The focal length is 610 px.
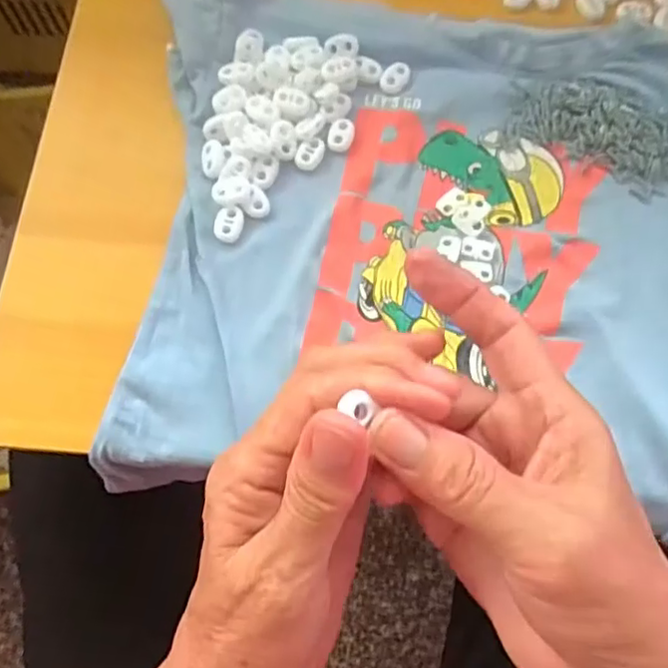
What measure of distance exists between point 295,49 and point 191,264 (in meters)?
0.154

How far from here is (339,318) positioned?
1.083 ft

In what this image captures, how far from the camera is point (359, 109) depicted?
37.9 cm

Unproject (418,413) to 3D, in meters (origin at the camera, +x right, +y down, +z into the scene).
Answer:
(0.027, 0.025, 0.194)

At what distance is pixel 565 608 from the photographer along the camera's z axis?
17.4 centimetres

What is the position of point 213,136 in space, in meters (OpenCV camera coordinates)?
(-0.072, -0.119, 0.365)

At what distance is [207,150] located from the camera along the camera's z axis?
0.358 meters

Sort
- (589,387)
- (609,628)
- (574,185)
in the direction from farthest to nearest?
(574,185) > (589,387) > (609,628)

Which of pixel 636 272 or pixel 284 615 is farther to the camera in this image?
pixel 636 272

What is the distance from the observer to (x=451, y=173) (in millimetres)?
365

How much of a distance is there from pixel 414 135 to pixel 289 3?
12.5 cm

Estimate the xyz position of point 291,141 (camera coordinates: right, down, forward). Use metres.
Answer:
(-0.025, -0.115, 0.362)

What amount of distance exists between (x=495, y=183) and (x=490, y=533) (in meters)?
0.241

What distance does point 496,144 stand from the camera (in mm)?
371

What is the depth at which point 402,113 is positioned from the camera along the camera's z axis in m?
0.374

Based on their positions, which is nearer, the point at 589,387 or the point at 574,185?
the point at 589,387

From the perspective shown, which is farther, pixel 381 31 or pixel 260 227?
pixel 381 31

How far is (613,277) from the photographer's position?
1.117 ft

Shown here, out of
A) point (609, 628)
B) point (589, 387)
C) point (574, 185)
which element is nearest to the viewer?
point (609, 628)

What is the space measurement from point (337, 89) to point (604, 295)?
20.0 cm

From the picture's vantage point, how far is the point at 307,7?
1.304 feet

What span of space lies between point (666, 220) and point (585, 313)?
0.079 meters

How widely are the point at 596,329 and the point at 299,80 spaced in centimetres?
22.8
